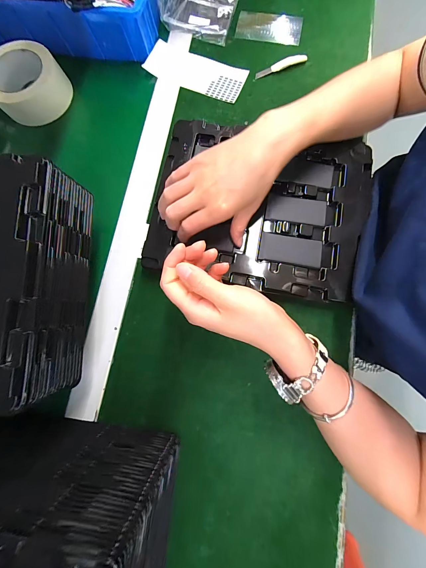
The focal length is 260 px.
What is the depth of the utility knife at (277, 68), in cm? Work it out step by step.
Edge pixels: (255, 74), (307, 56)
True span across the line of sight ≈ 9.0 cm
Span in pixels = √((307 - 255)² + (74 - 56)²) = 55 px
Distance = focal length × true span / span in pixels = 260 × 9.0 / 55 = 42.5 cm
